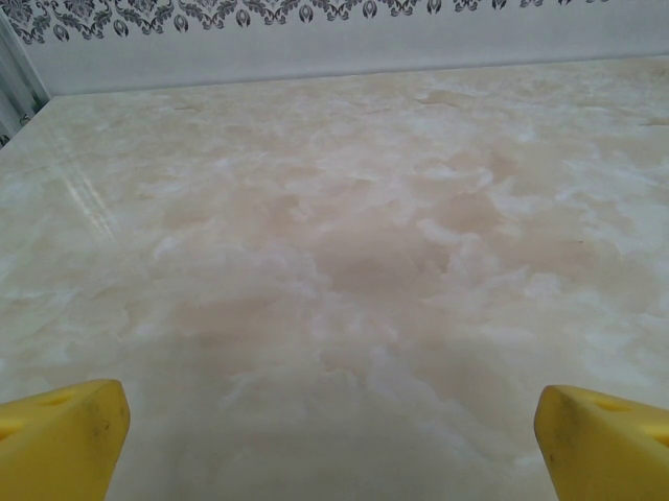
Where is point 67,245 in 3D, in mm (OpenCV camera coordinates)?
(-157, -5, 246)

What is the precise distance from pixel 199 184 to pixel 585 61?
358 millimetres

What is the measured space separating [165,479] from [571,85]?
395mm

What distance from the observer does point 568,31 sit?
15.01 inches

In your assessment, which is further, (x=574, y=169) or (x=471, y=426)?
(x=574, y=169)

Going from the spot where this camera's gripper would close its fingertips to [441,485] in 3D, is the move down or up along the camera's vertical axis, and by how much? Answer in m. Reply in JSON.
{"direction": "down", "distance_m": 0.048}

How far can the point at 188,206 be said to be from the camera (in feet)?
0.868

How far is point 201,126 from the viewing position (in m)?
0.335

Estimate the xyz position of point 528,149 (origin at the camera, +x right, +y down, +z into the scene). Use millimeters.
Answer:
(138, -72, 281)

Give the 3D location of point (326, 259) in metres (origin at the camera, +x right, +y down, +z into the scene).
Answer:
(0.000, 0.003, 0.223)

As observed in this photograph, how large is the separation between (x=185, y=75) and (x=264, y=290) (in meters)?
0.302

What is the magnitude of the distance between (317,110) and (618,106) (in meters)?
0.233

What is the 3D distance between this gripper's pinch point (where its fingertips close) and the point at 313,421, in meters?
0.077

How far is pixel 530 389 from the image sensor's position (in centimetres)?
16.6

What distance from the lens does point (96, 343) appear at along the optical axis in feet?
0.644

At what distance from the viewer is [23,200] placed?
11.10 inches

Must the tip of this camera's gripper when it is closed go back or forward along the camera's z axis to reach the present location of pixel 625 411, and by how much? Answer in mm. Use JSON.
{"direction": "back", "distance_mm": 17}

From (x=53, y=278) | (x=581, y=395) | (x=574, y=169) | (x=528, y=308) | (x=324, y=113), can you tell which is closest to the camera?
(x=581, y=395)

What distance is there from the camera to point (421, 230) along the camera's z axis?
23.4 centimetres

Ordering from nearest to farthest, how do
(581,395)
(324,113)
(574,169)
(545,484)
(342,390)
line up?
1. (581,395)
2. (545,484)
3. (342,390)
4. (574,169)
5. (324,113)

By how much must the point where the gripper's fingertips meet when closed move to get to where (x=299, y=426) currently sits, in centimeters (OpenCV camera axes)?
(-1.2, 3.4, 6.9)

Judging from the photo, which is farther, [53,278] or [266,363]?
[53,278]

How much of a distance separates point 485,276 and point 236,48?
1.096ft

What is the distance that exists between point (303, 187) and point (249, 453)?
0.165 m

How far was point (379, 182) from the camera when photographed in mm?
267

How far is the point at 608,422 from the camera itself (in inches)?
2.85

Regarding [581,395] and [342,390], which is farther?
[342,390]
